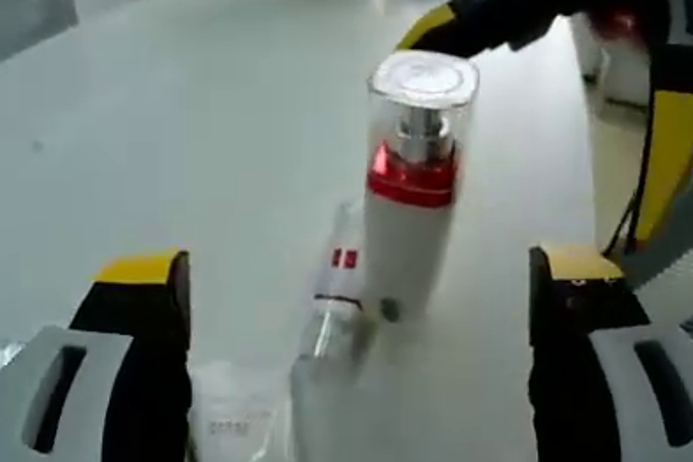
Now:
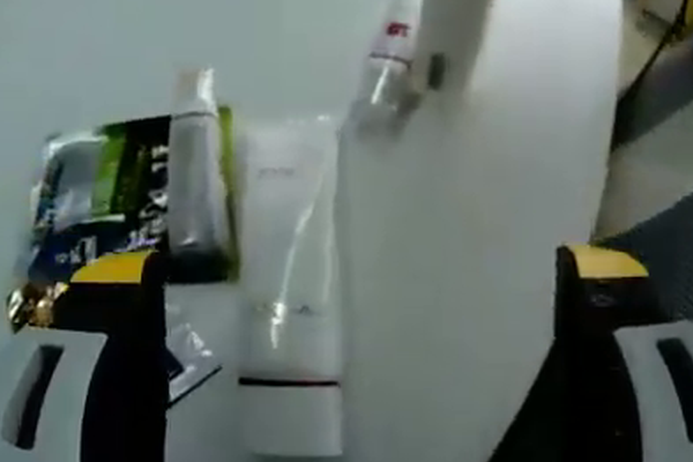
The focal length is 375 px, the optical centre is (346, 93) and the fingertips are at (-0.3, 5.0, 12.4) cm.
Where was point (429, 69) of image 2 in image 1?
[381, 308]
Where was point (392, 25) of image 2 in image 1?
[337, 252]
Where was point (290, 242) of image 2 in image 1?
out of view
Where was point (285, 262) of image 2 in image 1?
out of view
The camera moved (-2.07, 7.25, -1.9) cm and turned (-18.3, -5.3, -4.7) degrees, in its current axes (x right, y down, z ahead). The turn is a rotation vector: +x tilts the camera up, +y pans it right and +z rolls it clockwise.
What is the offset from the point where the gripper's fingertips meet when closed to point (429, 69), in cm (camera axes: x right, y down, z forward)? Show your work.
In image 1: (381, 308)
Lens distortion: too large to triangulate
Depth by eye ≈ 22.8 cm
Right of the camera = (x − centre x) × depth ÷ focal length = (429 − 346) × 22.8 ÷ 375 = 5.0 cm
Down from the camera = (y − centre y) × depth ÷ focal length = (69 − 93) × 22.8 ÷ 375 = -1.5 cm
From the fingertips = (right, down, depth) − fingertips = (5.0, -1.5, 22.8) − (-0.3, 5.0, 12.4) = (5.3, -6.5, 10.4) cm
If I closed now, would that point be between the fingertips? no
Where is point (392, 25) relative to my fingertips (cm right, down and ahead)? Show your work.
In image 1: (337, 252)
Lens distortion: too large to triangulate
Depth by eye ≈ 25.9 cm
Right of the camera = (x − centre x) × depth ÷ focal length = (392 − 346) × 25.9 ÷ 375 = 3.2 cm
Down from the camera = (y − centre y) × depth ÷ focal length = (25 − 93) × 25.9 ÷ 375 = -4.7 cm
From the fingertips = (right, down, depth) − fingertips = (3.2, -4.7, 25.9) − (-0.3, 5.0, 12.4) = (3.5, -9.7, 13.5) cm
If I closed now, would that point be between the fingertips? no
